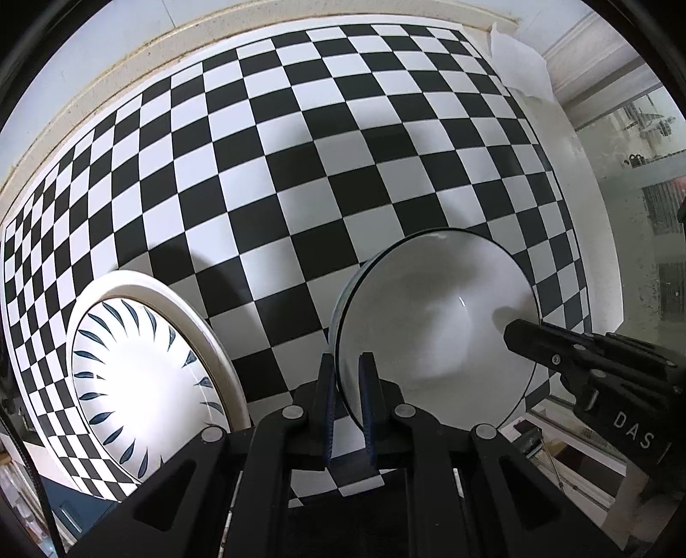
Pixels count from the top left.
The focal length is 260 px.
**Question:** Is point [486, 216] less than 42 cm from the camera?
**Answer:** Yes

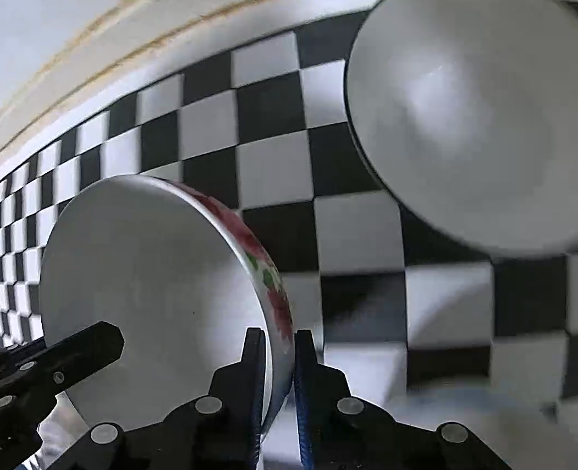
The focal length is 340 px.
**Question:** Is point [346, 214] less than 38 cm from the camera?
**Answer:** Yes

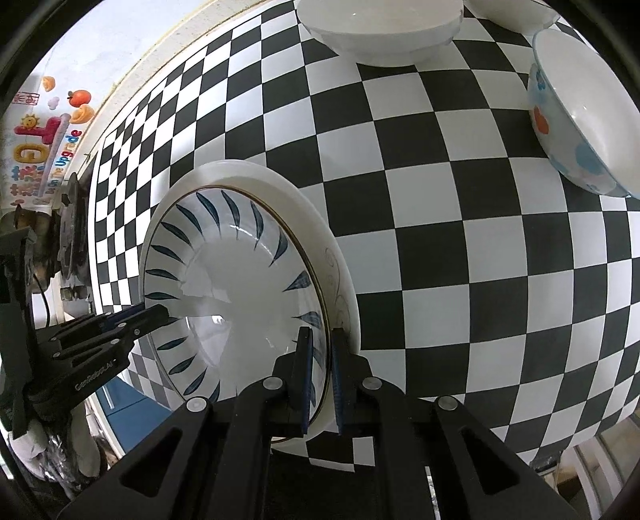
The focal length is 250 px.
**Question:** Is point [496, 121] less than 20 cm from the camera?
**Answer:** Yes

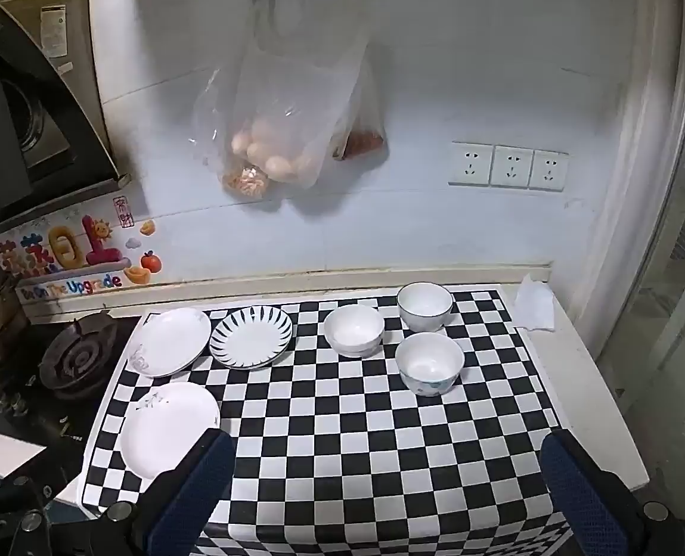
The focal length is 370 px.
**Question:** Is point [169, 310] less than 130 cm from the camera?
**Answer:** Yes

